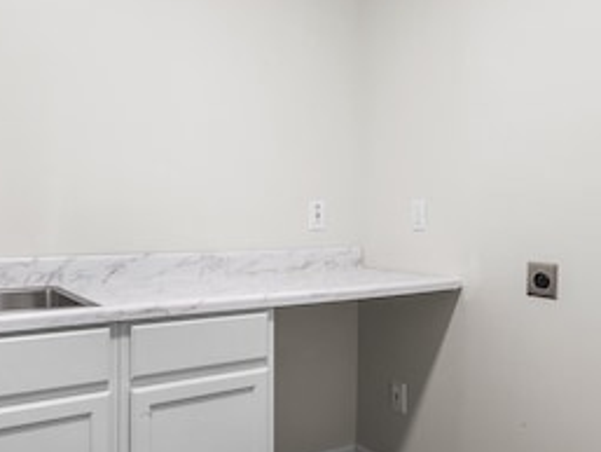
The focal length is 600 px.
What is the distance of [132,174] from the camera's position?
2078 millimetres

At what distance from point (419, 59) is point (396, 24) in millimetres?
219

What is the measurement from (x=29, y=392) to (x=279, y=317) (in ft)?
3.76

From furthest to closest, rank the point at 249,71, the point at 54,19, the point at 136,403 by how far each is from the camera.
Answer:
the point at 249,71 > the point at 54,19 > the point at 136,403

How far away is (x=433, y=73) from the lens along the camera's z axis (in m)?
2.22

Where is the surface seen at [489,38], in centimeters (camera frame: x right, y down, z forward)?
(65, -64, 200)

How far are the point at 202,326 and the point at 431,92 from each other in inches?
49.4

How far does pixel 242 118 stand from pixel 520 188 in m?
1.06

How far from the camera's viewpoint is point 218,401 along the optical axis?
1.63 metres

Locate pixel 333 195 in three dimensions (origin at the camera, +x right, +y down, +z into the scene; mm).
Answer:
(145, -133, 2537)

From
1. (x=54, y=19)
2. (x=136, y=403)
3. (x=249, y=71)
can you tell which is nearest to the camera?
(x=136, y=403)

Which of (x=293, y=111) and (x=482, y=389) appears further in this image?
(x=293, y=111)

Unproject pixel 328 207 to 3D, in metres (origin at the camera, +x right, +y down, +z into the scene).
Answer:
(0.12, -0.08, 2.53)

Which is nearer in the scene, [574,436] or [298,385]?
[574,436]

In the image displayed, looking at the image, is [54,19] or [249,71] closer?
[54,19]

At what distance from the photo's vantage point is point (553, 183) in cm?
181

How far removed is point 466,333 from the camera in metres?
2.10

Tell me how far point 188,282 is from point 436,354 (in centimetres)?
95

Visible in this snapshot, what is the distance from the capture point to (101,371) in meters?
1.46

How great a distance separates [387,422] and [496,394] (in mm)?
598

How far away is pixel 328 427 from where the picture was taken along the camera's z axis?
255cm

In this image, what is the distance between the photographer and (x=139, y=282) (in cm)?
206

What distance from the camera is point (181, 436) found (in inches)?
62.1
